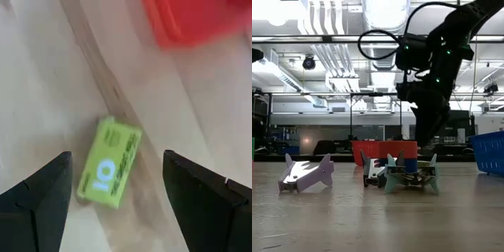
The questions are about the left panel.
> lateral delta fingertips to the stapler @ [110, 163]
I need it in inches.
left: 0.2 inches
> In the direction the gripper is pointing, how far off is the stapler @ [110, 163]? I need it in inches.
approximately 1.0 inches
